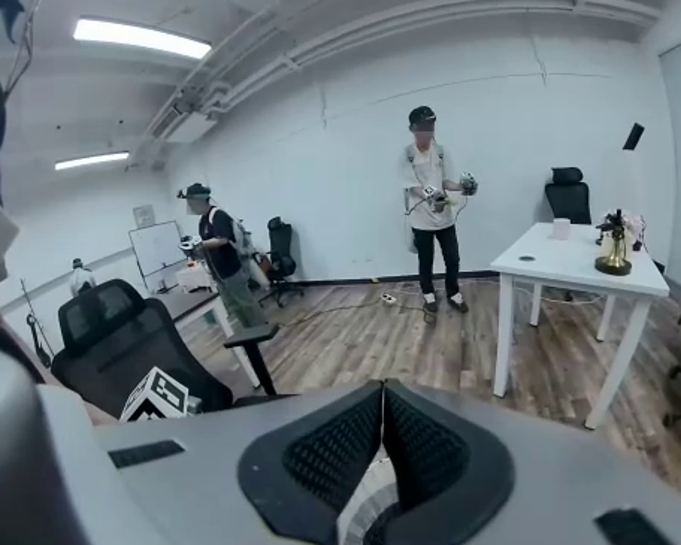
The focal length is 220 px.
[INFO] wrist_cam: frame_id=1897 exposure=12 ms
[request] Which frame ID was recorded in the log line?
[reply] The recorded frame ID was 1897.
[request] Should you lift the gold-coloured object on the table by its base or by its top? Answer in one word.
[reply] Base
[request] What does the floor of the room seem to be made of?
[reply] Wood or wood-look planks
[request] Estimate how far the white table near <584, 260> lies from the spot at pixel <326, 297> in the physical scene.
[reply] About 2.63 meters, straight-line.
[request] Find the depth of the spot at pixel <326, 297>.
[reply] About 2.91 meters from the camera.
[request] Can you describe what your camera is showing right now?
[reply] A wide-angle view over black gripper jaws shows a white-walled room with desks, office chairs and people in caps, two of them holding devices.
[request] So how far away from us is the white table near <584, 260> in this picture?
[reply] About 0.52 meters from the camera.
